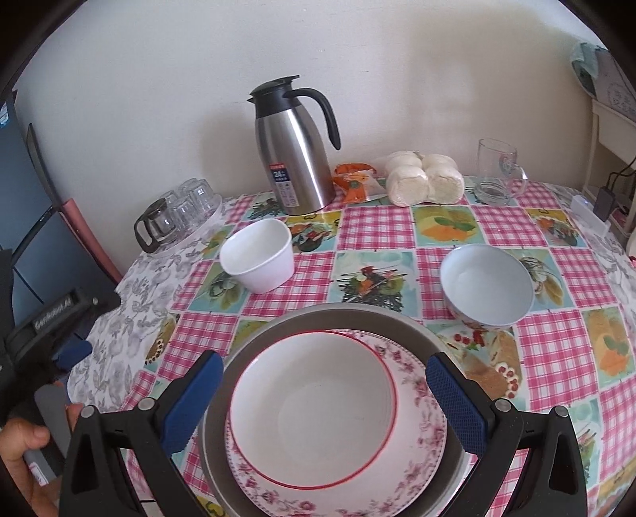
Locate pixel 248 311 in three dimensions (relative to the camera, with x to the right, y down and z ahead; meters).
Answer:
(-0.107, 0.045, 0.340)

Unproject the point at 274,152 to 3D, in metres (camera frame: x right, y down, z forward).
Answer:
(-0.088, -0.235, 0.396)

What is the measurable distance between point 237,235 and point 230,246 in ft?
0.072

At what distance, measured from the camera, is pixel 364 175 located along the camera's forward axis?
451mm

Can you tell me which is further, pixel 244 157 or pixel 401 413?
pixel 244 157

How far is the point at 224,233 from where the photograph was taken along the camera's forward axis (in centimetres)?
51.5

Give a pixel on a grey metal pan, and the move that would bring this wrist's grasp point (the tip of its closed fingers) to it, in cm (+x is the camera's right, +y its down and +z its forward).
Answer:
[250,345], offset (-7.5, 2.9, 10.6)

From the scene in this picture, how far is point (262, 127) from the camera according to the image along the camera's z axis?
37.2 cm

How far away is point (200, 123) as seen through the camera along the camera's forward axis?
51.1cm

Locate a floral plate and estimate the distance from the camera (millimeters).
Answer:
(417, 402), 174 millimeters

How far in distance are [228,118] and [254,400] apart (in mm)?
638

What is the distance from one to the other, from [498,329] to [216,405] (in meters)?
0.313

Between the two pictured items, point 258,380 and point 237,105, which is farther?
point 237,105

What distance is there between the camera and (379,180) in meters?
0.449

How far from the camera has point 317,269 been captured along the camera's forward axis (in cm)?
36.6

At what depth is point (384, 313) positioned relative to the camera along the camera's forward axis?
0.740 feet

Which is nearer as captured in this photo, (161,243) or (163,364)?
(163,364)

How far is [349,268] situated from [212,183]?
1.846 feet

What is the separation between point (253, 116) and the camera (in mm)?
489
